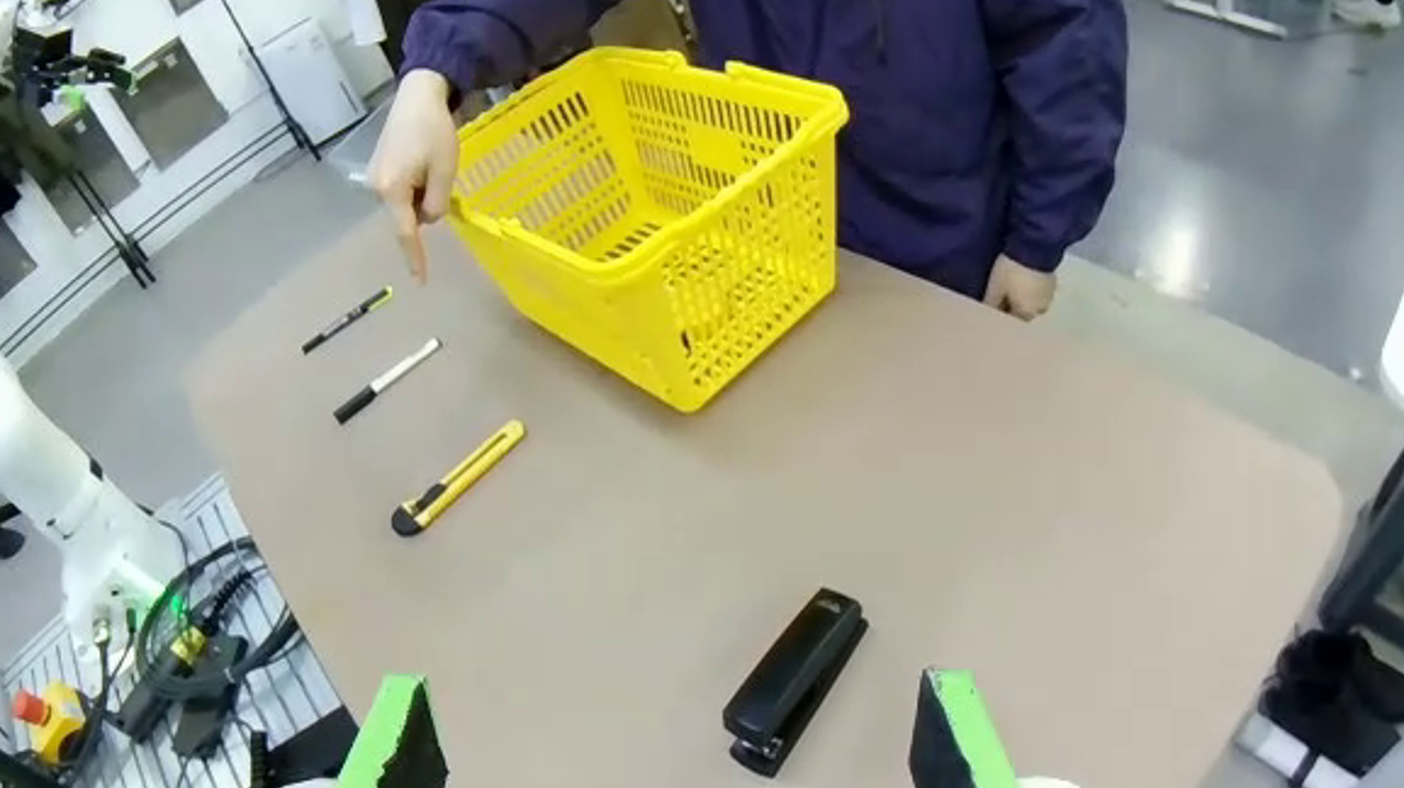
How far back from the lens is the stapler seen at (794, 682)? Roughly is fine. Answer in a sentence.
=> It's about 50 cm away.
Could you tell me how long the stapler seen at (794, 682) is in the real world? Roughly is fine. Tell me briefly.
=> Around 12 cm, longest side.
